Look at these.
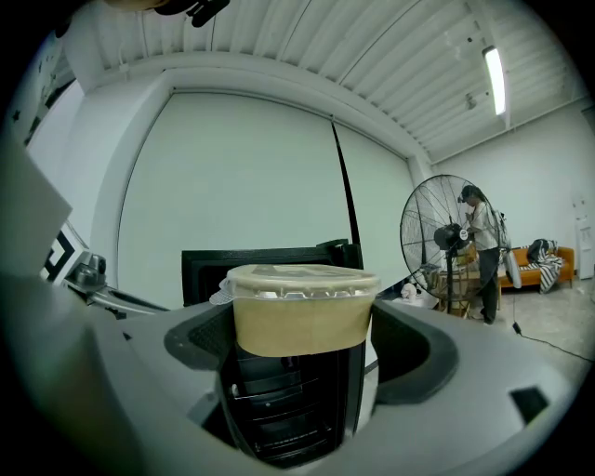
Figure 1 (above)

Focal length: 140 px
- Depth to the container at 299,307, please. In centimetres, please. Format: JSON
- {"estimate_cm": 6}
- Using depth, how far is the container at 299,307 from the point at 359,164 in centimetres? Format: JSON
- {"estimate_cm": 177}
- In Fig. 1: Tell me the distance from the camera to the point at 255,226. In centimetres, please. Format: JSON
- {"estimate_cm": 88}
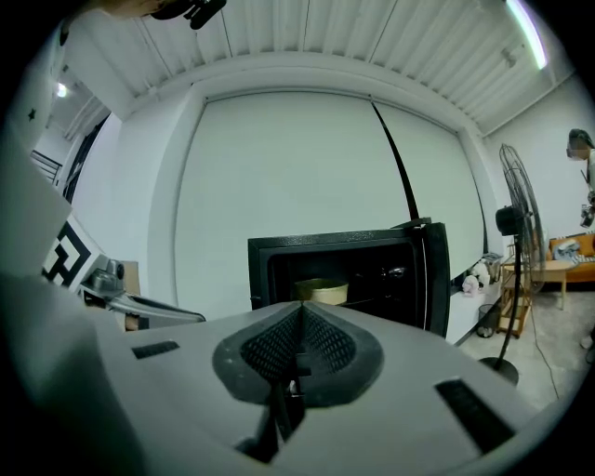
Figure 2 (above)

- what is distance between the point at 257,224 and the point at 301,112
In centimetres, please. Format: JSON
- {"estimate_cm": 110}
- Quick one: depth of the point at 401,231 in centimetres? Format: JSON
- {"estimate_cm": 27}
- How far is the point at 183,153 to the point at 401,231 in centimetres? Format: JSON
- {"estimate_cm": 150}
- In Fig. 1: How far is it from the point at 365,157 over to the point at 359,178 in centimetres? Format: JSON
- {"estimate_cm": 45}
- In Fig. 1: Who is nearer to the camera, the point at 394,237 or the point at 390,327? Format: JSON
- {"estimate": "point at 390,327"}
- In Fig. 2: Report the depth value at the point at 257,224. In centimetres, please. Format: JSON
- {"estimate_cm": 84}
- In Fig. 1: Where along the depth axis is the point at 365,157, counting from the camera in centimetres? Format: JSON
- {"estimate_cm": 155}
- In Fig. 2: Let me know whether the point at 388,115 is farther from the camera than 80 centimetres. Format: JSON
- {"estimate": true}
